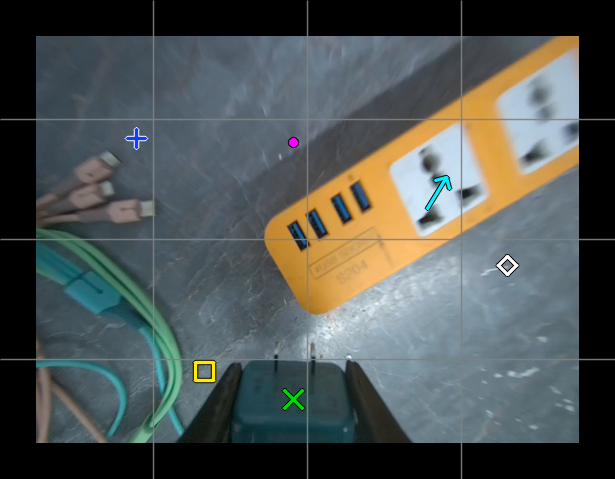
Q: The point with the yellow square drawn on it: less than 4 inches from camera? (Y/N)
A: N
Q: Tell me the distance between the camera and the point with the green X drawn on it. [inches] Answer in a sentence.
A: The depth is 2.9 inches.
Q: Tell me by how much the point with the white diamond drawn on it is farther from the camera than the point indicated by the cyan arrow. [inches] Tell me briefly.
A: Around 1.7 inches, I think.
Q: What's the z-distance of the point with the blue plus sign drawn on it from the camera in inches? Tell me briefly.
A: Around 4.6 inches.
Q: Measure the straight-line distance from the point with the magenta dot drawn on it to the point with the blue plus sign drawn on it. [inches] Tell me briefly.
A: roughly 3.3 inches
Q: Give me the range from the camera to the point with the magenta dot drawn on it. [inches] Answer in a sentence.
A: I'd say 4.9 inches.
